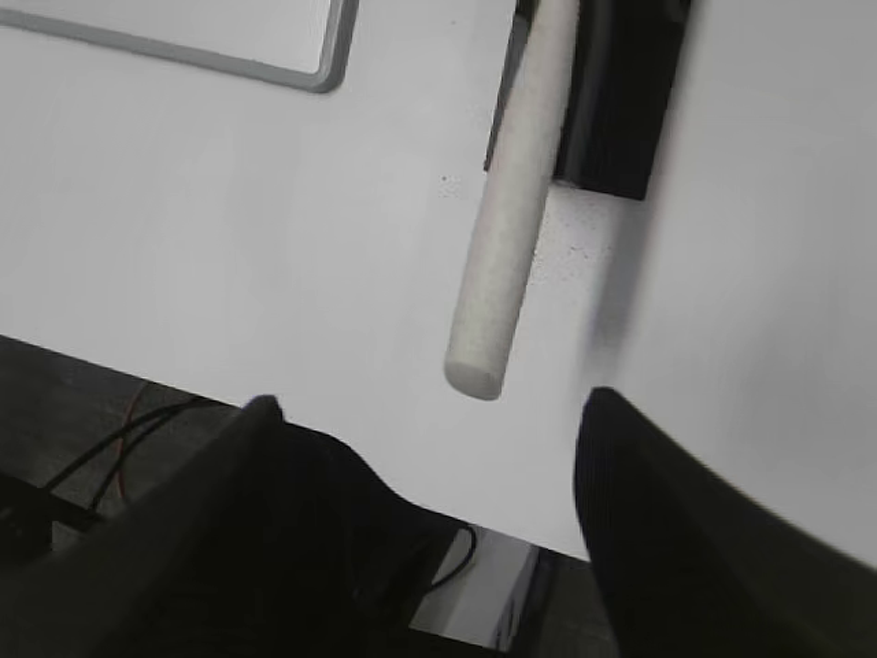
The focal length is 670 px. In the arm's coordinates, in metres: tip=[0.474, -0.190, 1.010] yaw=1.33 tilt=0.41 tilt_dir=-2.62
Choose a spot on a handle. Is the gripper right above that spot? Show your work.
Handle: at (528, 140)
Spot straight below the gripper: (507, 355)
Error right in the image ≈ 0.005 m
Error up in the image ≈ 0.061 m
Image right, in the arm's axes = (cos(yaw), sin(yaw)) = (cos(1.33), sin(1.33)) = (0.238, 0.971)
Image up, in the arm's axes = (-sin(yaw), cos(yaw)) = (-0.971, 0.238)
Move = error right × image right + error up × image up = 0.005 × (0.238, 0.971) + 0.061 × (-0.971, 0.238) = (-0.058, 0.019) m
New position = tip + move = (0.474, -0.190) + (-0.058, 0.019) = (0.416, -0.171) m
Distance to move = √((-0.058)² + 0.019²) = 0.061 m
Lined up (within 0.02 m)? 0.061 ≥ 0.02, so no
